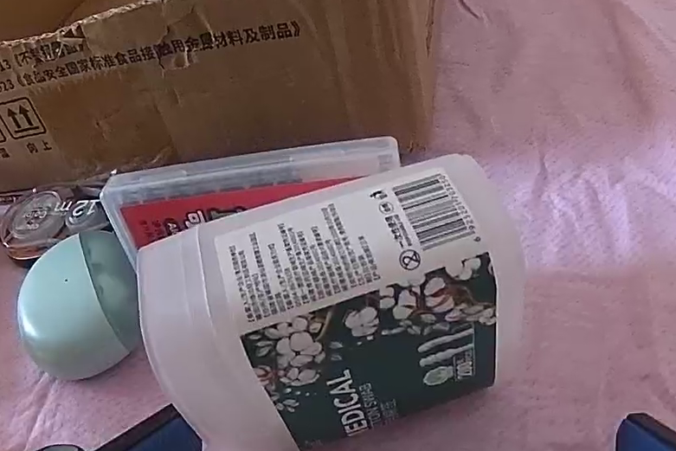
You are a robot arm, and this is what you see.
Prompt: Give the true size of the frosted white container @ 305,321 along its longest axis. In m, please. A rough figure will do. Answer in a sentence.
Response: From one end to the other, the frosted white container @ 305,321 is roughly 0.08 m.

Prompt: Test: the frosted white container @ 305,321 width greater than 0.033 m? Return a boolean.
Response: true

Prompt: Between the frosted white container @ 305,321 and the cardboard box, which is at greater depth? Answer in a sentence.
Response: Between the frosted white container @ 305,321 and the cardboard box, the object deeper in the scene is the cardboard box.

